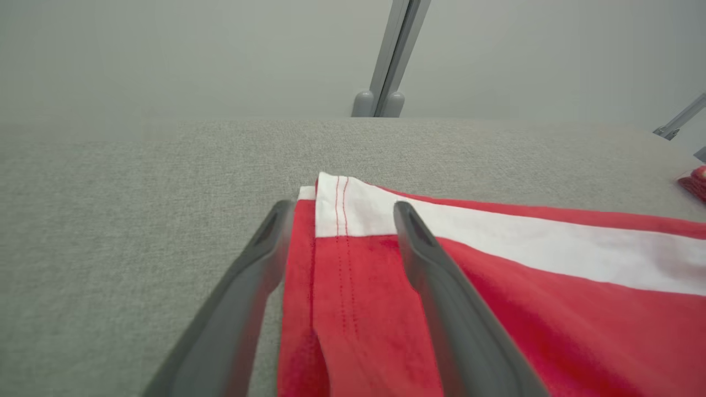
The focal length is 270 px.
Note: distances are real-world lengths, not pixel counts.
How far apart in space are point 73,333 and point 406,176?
205 mm

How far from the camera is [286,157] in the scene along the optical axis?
0.21 meters

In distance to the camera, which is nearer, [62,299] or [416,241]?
[416,241]

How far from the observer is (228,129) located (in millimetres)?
228

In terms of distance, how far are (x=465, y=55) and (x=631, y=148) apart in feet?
1.07

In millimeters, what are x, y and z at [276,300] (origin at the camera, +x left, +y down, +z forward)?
(38, 55, 132)

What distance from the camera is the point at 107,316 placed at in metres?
0.11

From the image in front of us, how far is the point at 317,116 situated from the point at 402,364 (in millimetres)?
520

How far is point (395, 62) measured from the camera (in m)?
0.53

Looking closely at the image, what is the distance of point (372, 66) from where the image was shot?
514 mm

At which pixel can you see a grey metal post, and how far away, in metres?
(393, 55), 0.523 metres

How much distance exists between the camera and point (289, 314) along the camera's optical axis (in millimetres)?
124

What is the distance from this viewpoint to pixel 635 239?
0.569 ft

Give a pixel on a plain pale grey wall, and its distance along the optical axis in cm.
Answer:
(165, 49), 41.5 cm

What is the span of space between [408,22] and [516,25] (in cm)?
22.0

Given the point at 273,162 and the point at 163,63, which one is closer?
the point at 273,162

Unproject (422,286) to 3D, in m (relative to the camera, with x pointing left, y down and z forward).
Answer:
(-0.020, 0.028, 0.077)

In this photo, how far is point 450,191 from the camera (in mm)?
207

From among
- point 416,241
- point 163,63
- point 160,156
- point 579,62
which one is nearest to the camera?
point 416,241
